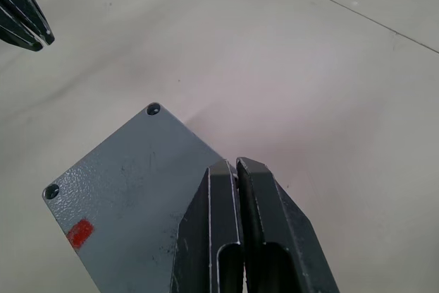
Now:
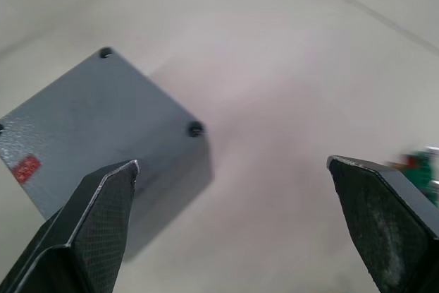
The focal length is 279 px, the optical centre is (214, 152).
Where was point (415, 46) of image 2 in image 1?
out of view
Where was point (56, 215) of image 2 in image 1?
on the gripper
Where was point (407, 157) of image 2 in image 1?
out of view
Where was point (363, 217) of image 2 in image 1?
on the gripper
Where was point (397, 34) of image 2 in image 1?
out of view
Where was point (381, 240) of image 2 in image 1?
on the gripper
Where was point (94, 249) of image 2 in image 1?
on the gripper
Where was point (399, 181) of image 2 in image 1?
on the gripper
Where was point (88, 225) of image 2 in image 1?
on the gripper
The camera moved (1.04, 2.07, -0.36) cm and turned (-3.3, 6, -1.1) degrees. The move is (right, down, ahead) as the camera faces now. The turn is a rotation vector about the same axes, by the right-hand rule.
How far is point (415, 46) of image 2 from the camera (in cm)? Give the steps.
In image 1: out of view, so can't triangulate
Depth ≈ 18.9 cm
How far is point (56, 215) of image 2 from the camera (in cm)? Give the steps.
In image 1: it moves with the camera, so can't triangulate
Depth ≈ 6.5 cm
